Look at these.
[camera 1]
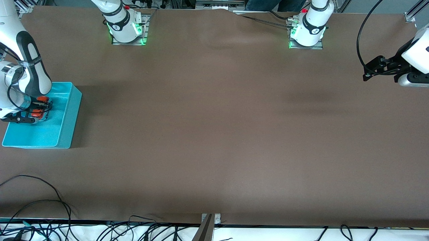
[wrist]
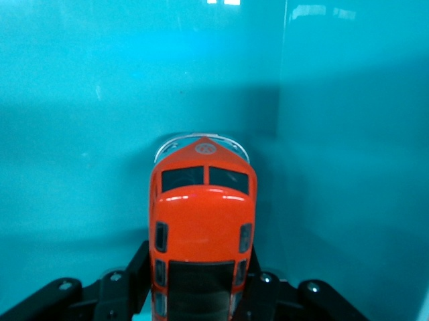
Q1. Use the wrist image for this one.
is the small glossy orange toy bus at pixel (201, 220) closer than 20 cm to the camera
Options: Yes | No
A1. Yes

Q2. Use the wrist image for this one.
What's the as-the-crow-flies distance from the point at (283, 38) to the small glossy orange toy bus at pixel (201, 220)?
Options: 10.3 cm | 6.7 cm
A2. 10.3 cm

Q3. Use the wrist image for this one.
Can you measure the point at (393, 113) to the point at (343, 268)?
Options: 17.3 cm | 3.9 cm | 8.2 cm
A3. 8.2 cm

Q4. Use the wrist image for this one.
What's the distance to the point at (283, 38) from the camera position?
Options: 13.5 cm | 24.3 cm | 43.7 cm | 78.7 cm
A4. 13.5 cm

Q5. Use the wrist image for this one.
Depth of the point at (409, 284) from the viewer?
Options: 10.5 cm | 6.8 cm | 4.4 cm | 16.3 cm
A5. 10.5 cm

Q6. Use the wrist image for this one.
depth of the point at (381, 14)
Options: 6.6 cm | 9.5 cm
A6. 9.5 cm

